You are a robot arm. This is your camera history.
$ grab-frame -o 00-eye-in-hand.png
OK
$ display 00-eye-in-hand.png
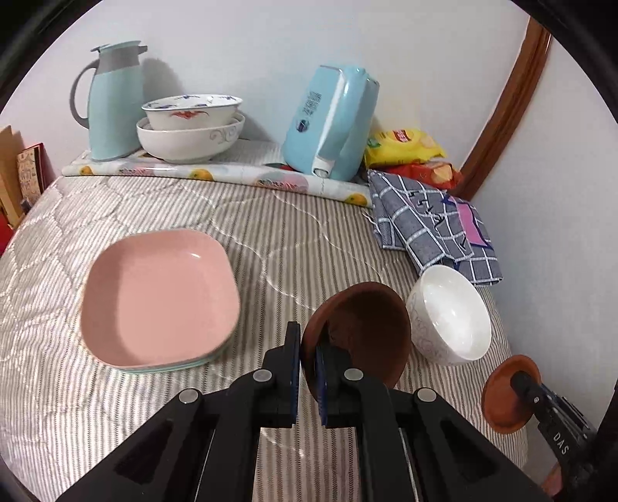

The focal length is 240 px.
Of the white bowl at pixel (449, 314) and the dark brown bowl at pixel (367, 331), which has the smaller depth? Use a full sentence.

In the comparison between the white bowl at pixel (449, 314) and the dark brown bowl at pixel (367, 331), the closer to the camera is the dark brown bowl.

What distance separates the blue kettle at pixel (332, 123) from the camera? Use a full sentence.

From where the picture was taken, the blue kettle at pixel (332, 123) is about 267 millimetres away.

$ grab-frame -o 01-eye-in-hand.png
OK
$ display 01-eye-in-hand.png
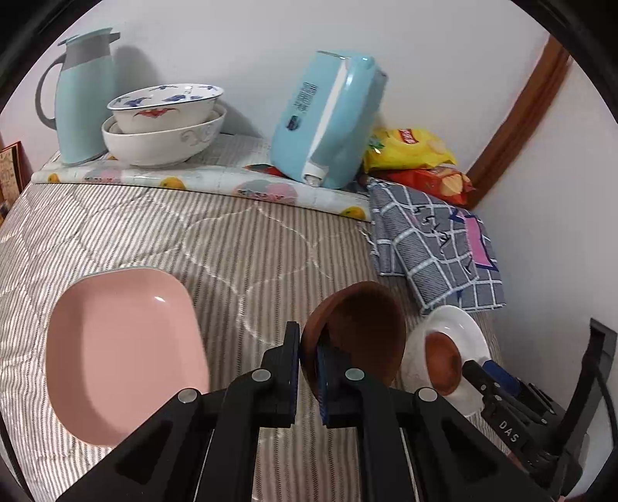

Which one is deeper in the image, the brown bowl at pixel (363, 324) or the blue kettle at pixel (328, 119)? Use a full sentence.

When the blue kettle at pixel (328, 119) and the brown bowl at pixel (363, 324) are compared by camera distance, the farther is the blue kettle.

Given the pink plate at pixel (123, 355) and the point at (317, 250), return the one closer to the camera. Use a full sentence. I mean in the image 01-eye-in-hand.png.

Weighing the pink plate at pixel (123, 355) against the point at (317, 250) for camera distance, the nearer is the pink plate at pixel (123, 355).

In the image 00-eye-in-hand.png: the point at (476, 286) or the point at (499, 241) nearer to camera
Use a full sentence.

Between the point at (499, 241) and the point at (476, 286), the nearer to the camera turns out to be the point at (476, 286).

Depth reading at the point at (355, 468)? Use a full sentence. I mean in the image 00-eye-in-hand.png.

The camera is separated from the point at (355, 468) by 150 millimetres.

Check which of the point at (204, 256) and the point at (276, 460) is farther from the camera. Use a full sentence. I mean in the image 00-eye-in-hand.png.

Between the point at (204, 256) and the point at (276, 460), the object deeper in the scene is the point at (204, 256).

